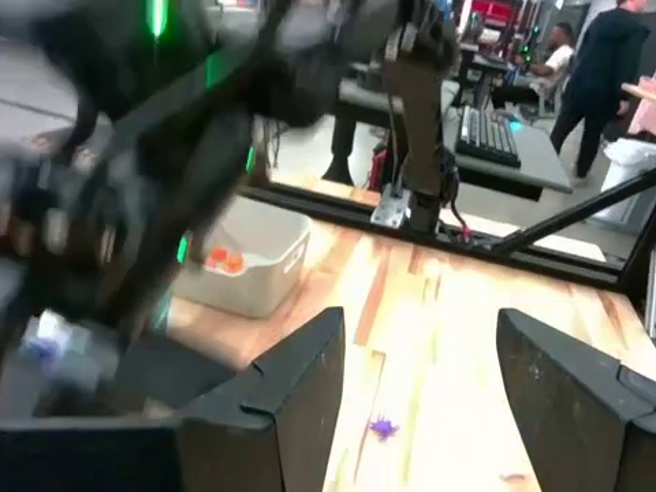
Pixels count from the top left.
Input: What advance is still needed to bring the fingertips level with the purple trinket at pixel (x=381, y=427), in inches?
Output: 9.3
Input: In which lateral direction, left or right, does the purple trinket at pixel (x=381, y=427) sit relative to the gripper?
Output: left
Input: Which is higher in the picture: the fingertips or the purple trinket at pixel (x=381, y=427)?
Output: the fingertips
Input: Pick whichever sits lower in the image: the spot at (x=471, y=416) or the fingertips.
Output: the spot at (x=471, y=416)
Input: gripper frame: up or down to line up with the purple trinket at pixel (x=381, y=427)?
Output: down
